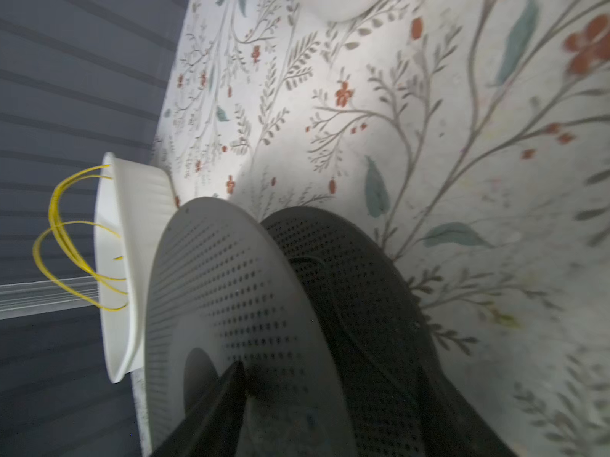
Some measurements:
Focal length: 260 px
Q1. How much further along its pointing direction must the tool tip go to reach the level of the grey spool located at (230, 308)?
A1. Around 0.9 inches.

Q2. How much further along its pointing direction must the tool tip go to reach the level of the oblong white plastic tray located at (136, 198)?
A2. Around 8.5 inches.

Q3. Operator check: the grey spool located at (230, 308) left or right of TCP?
A3. Left.

Q4. In the wrist image, what vertical offset does the grey spool located at (230, 308) have from the end effector's pointing axis?
A4. Up by 0.4 inches.

